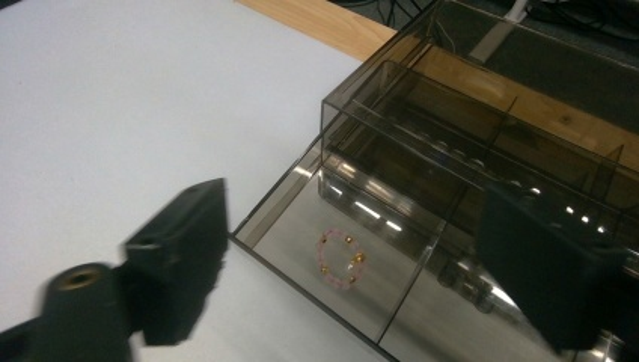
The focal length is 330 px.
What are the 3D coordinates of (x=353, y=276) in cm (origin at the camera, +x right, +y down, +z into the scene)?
(2.3, 6.6, 22.3)

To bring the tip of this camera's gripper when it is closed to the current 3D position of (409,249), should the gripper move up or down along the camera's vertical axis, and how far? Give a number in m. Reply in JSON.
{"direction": "down", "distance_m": 0.041}

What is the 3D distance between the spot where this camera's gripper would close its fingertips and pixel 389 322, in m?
0.14

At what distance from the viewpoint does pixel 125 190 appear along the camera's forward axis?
25.9 centimetres

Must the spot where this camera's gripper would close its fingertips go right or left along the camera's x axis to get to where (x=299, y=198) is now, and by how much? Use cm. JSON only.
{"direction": "left", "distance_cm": 2.4}

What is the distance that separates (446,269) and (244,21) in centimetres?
33.4

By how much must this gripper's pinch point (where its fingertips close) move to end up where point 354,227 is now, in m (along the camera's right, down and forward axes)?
(0.018, 0.028, 0.133)

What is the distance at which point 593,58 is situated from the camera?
0.20 metres

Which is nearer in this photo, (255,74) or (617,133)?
(617,133)

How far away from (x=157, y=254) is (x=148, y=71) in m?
0.33

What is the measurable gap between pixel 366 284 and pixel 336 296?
22 mm

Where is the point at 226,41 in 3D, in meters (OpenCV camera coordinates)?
(-0.100, -0.152, 0.356)

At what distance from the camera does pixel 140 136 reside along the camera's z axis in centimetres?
28.7

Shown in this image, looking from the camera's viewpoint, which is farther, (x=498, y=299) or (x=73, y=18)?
(x=73, y=18)

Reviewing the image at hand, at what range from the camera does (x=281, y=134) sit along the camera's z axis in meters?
0.29

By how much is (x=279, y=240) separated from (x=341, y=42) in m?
0.26

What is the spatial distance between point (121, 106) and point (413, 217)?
0.28 meters

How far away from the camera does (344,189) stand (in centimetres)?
22.7

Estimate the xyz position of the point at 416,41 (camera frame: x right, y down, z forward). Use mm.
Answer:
(67, -96, 225)

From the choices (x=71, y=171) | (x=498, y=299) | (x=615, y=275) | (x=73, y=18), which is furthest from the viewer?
(x=73, y=18)

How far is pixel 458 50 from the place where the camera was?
0.24 m

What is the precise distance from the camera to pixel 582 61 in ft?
0.68

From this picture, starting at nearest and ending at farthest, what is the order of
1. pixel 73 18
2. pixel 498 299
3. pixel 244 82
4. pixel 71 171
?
pixel 498 299, pixel 71 171, pixel 244 82, pixel 73 18

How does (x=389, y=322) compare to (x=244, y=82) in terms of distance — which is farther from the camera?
(x=244, y=82)

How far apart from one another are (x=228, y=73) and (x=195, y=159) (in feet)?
0.35

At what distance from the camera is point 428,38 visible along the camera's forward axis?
241mm

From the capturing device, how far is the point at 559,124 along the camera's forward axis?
0.779 ft
